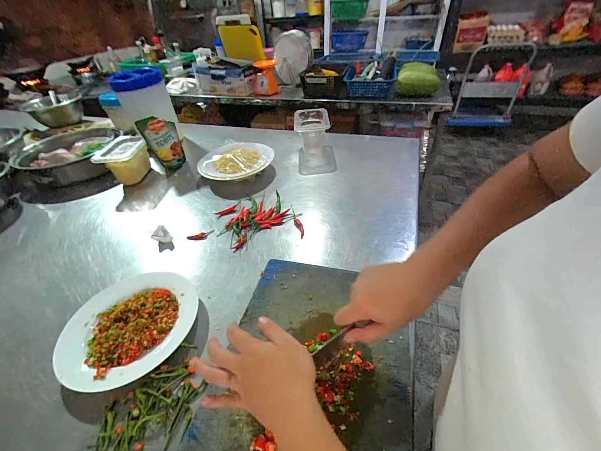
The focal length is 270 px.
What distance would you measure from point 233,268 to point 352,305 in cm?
29.5

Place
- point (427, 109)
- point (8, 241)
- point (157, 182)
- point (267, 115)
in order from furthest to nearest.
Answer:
1. point (267, 115)
2. point (427, 109)
3. point (157, 182)
4. point (8, 241)

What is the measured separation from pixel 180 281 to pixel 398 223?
455 mm

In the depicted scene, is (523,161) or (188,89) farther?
(188,89)

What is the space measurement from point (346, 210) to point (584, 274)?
487 mm

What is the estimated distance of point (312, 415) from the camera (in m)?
0.230

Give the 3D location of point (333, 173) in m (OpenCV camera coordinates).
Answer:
(0.097, -0.150, 0.777)

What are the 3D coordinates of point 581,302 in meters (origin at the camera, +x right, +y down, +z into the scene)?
(0.142, 0.039, 0.136)

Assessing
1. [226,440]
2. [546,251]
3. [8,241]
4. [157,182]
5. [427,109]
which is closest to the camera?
[546,251]

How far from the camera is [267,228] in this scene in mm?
606

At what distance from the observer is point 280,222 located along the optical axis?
61.6cm

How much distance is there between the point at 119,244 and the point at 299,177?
0.482m

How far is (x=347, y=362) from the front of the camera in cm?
34.7

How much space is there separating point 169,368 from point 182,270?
0.186 meters

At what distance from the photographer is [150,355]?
1.244 ft

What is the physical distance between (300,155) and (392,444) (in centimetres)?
76.5

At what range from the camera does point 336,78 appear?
5.755 ft

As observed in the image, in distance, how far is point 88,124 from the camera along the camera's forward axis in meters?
1.236

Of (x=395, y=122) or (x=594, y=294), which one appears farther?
(x=395, y=122)

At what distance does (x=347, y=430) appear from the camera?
0.967ft

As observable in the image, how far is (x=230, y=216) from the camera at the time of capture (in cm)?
66.8

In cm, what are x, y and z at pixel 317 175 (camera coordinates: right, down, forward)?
(5.1, -14.5, 77.9)

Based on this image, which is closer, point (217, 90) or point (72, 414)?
point (72, 414)
